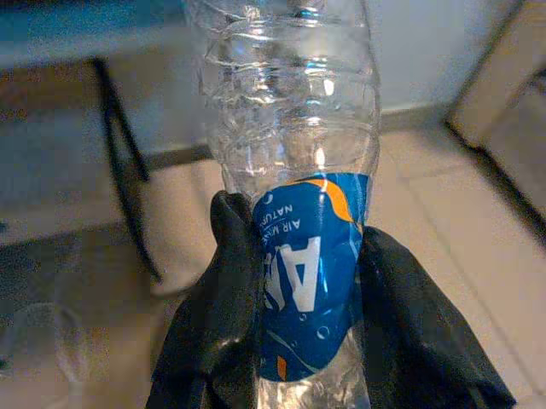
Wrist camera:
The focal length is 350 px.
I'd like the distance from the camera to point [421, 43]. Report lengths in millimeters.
831 mm or so.
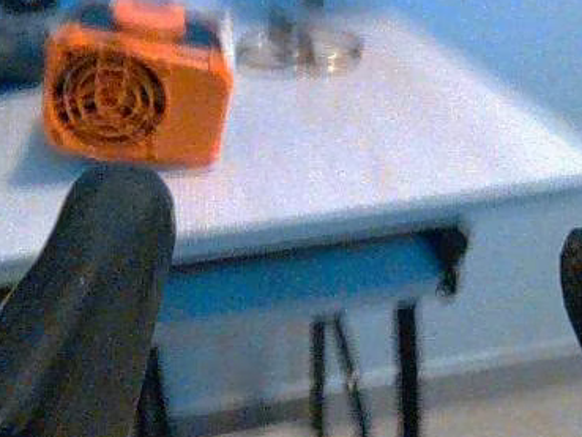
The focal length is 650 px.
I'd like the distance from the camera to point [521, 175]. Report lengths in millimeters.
296 mm or so.
